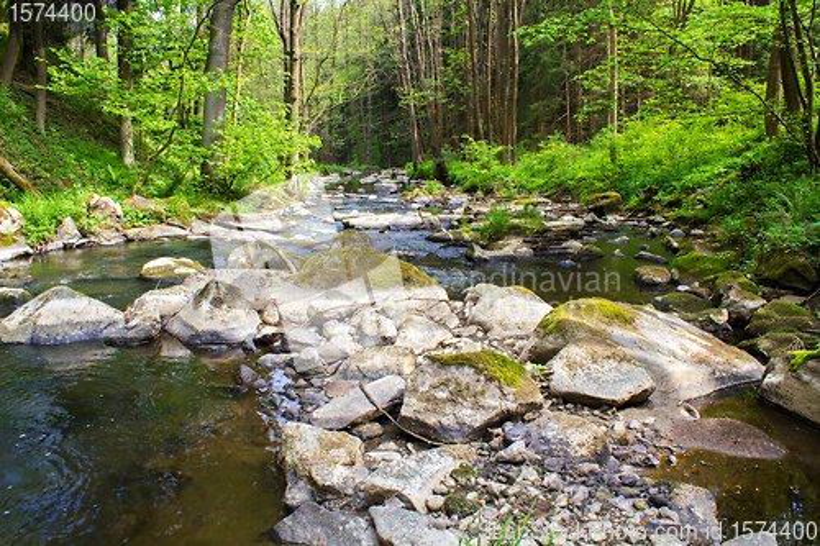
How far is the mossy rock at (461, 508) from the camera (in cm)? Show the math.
Opposite edges: (444, 502), (478, 509)
Physical span ≈ 18.4 cm
Apparent span = √((478 − 444)² + (509 − 502)²) = 35 px
Focal length ≈ 450 px
Depth = focal length × physical span / apparent span = 450 × 18.4 / 35 = 236.6 cm
